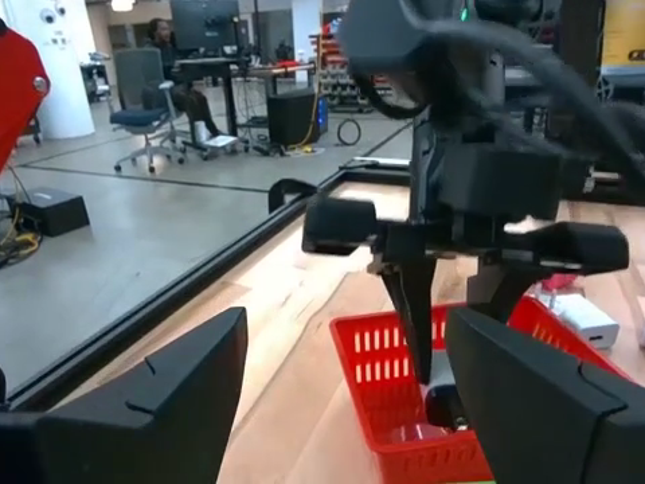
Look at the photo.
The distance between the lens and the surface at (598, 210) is 0.63 m.
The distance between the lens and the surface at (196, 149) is 4.32 m.
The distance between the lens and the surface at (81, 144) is 5.05 m.
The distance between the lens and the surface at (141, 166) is 4.12 m.
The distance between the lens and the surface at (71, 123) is 4.72 m.
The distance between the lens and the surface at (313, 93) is 4.49 m.
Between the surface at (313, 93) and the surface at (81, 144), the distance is 2.84 m.
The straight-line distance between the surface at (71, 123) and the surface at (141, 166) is 1.34 m.
